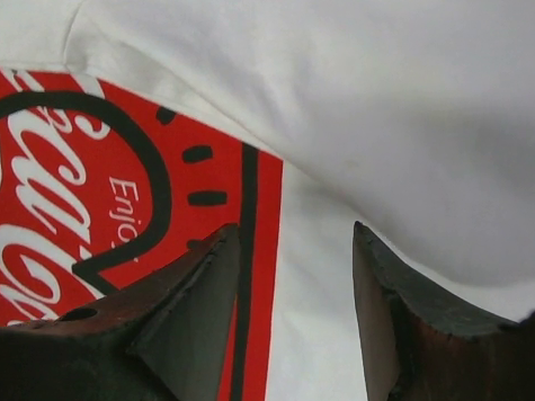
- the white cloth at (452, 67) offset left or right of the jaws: right 5.3 centimetres
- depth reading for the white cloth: 15.0 centimetres
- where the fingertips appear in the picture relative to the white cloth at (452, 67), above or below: below
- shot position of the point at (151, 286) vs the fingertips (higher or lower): lower
